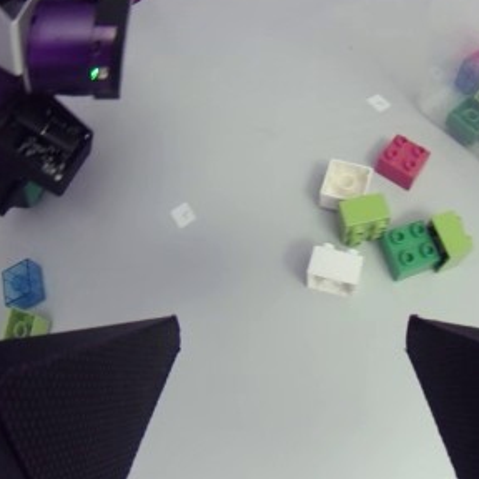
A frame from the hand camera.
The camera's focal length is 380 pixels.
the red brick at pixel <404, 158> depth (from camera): 27.8cm.
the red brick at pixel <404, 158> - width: 3.3cm.
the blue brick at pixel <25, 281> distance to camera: 24.1cm.
